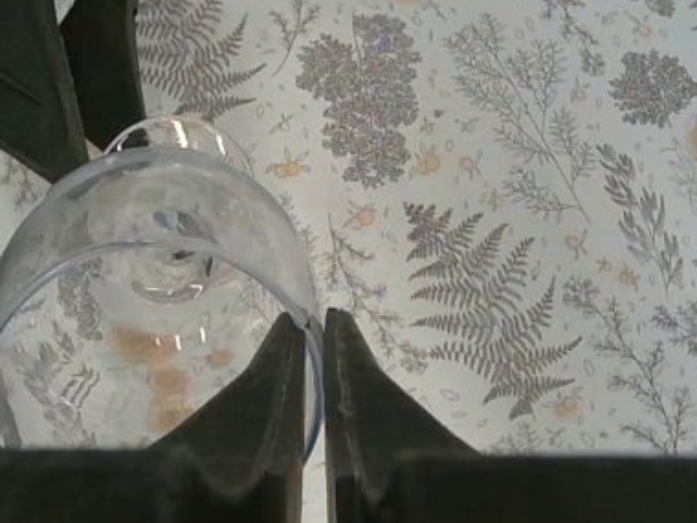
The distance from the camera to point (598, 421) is 18 inches.
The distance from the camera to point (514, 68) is 20 inches.
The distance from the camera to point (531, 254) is 19 inches.
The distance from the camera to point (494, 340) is 19 inches.
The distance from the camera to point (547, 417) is 18 inches.
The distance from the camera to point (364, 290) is 19 inches.
